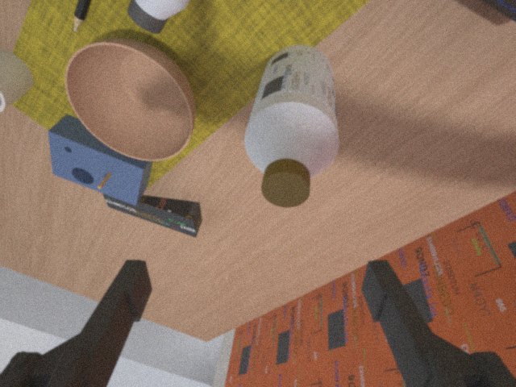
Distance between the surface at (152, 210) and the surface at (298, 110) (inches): 12.5
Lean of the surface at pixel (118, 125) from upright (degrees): 22
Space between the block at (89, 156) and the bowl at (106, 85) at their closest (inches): 1.5
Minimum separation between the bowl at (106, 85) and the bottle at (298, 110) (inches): 2.3
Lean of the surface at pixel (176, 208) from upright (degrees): 0
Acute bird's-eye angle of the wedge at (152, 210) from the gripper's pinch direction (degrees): 2
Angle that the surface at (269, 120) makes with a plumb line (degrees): 34
